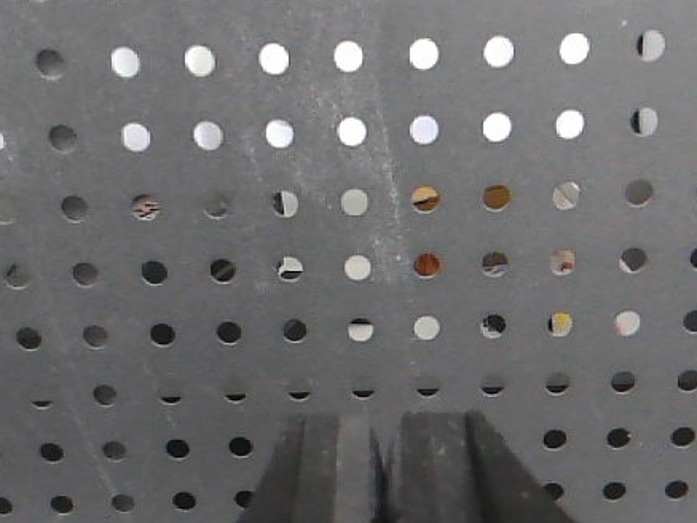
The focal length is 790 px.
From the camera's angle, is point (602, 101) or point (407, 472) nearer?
point (407, 472)

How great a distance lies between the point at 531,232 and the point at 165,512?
11.9cm

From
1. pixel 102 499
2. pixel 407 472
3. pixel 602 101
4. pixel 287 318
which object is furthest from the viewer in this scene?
pixel 102 499

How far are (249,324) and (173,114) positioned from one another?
0.169 ft

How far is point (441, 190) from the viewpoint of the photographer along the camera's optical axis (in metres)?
0.175

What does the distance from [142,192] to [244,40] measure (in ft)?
0.133

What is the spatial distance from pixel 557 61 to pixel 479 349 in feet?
0.226

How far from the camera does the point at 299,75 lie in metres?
0.168

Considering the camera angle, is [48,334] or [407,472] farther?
[48,334]

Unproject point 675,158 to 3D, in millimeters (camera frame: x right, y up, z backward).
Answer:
(71, 22, -169)

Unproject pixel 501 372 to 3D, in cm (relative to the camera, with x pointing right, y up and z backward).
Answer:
(3.7, -2.7, -19.0)

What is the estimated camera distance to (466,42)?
16.3cm

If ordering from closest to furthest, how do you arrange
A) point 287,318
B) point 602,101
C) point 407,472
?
point 407,472 < point 602,101 < point 287,318

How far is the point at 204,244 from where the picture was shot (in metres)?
0.182

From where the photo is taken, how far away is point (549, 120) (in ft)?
0.551

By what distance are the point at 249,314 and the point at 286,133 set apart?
4.4 cm

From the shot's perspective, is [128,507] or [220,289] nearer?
[220,289]

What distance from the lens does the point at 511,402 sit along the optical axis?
19.2 centimetres

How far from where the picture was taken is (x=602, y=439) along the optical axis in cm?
19.5

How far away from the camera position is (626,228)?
17.6 cm

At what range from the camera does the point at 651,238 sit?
0.176 metres

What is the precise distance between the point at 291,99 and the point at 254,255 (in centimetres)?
3.7

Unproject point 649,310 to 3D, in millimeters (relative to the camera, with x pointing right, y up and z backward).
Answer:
(71, -11, -182)
